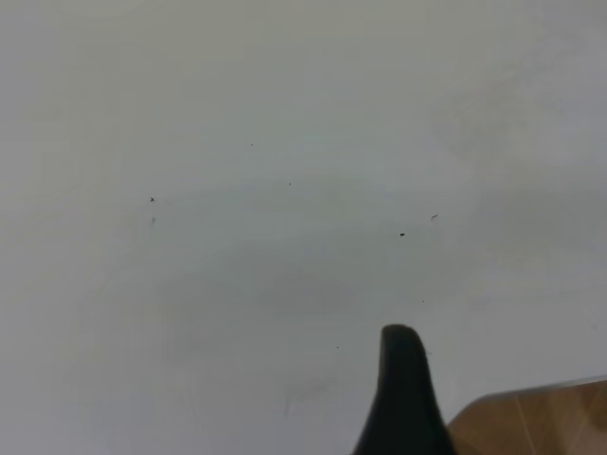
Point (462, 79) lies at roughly 54.2 cm from the camera.
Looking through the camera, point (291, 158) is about 51.1 cm away.
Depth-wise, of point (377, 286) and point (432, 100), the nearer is point (377, 286).
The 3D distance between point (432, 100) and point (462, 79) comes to 3.8 cm.
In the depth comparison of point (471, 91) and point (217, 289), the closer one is point (217, 289).
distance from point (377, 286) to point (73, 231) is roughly 25.4 cm
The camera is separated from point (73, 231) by 48.5 cm.
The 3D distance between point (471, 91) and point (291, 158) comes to 17.8 cm.
